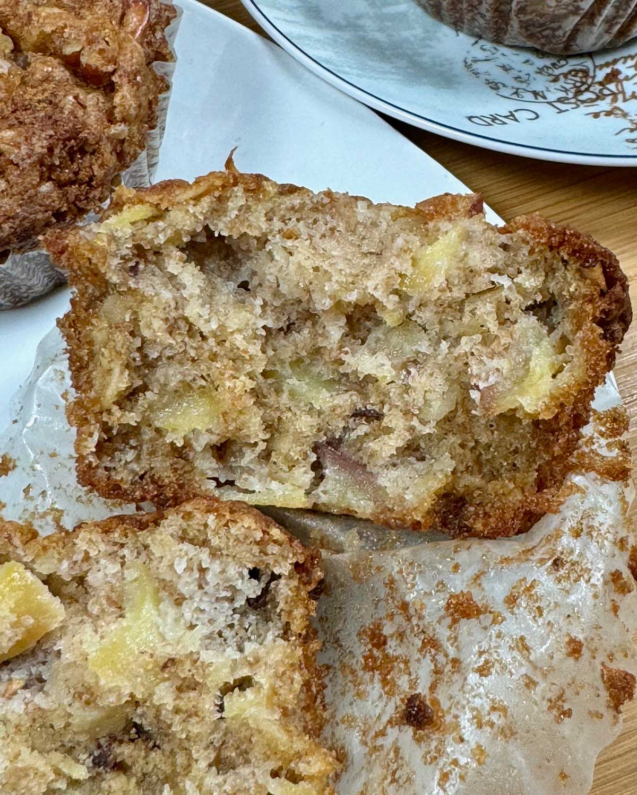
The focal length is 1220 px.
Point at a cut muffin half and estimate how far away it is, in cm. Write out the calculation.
Location: (333, 352)
Opposite edges: (63, 332), (603, 372)
Size in pixels = √((603 - 63)² + (372 - 332)²) = 541 px
Physical size ≈ 6.7 cm
Depth = focal length × physical size / size in pixels = 1220 × 6.7 / 541 = 15.1 cm
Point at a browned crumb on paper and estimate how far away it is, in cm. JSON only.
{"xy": [618, 685], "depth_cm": 15.1}
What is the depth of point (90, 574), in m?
0.146
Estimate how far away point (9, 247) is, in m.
0.171
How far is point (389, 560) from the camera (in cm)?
16.1
